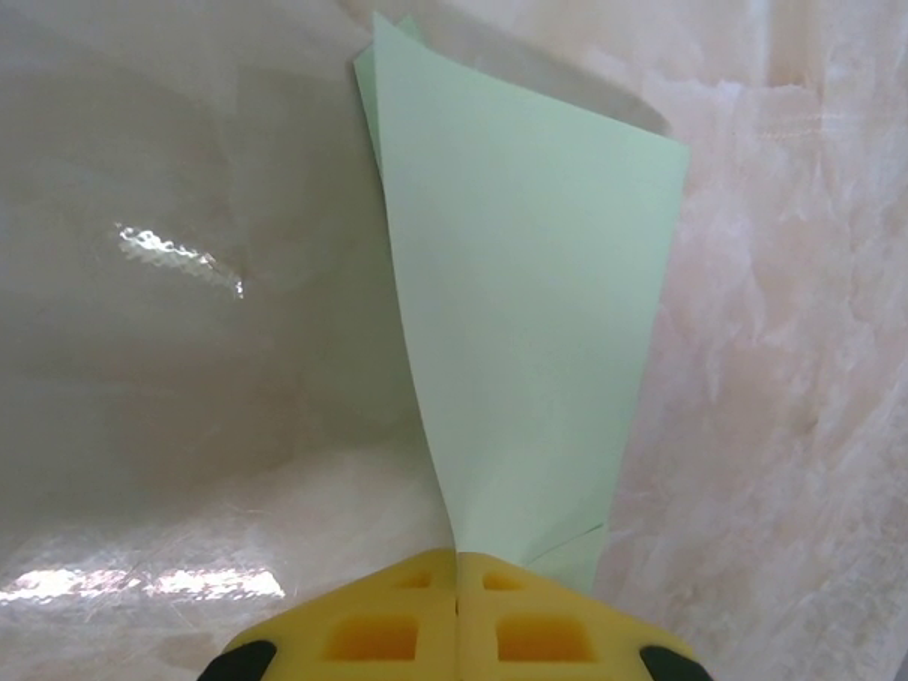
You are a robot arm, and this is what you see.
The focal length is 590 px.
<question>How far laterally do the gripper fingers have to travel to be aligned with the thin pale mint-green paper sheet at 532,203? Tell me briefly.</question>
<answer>Roughly 0.6 in to the right for the thin pale mint-green paper sheet at 532,203.</answer>
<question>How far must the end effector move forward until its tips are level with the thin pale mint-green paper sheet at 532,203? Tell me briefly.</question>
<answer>Still 2.0 in.</answer>
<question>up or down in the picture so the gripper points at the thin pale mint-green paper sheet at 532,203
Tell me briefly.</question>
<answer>Go up to aim at the thin pale mint-green paper sheet at 532,203.</answer>
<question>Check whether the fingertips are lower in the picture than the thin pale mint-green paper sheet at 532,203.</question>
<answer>Yes.</answer>
